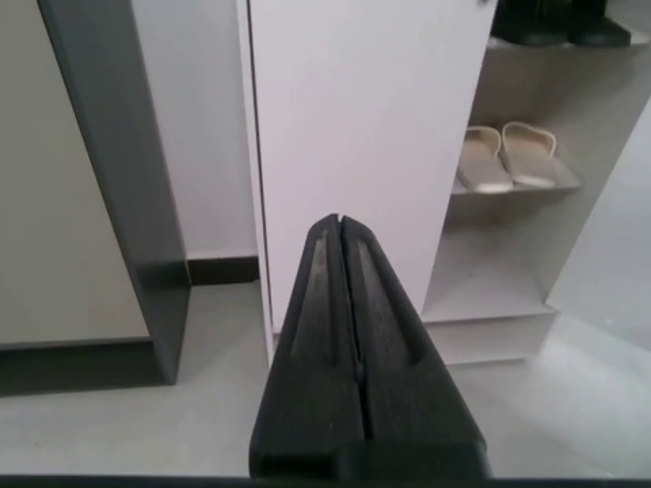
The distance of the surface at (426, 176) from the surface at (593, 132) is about 24.5cm.
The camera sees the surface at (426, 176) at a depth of 49.0cm.
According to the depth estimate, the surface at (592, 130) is 56.8cm from the camera.
